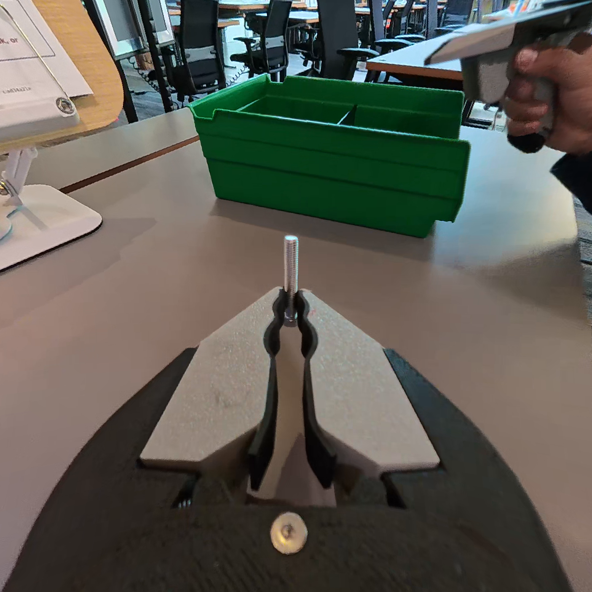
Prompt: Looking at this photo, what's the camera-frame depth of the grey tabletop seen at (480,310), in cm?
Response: Looks like 26.8 cm.

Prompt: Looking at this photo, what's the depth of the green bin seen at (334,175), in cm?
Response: Looks like 33.1 cm.

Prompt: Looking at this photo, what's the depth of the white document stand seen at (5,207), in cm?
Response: Looks like 35.8 cm.

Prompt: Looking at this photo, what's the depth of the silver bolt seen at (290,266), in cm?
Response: Looks like 13.1 cm.

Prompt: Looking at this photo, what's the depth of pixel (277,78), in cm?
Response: Looks like 406.8 cm.

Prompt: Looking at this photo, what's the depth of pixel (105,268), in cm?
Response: Looks like 29.5 cm.

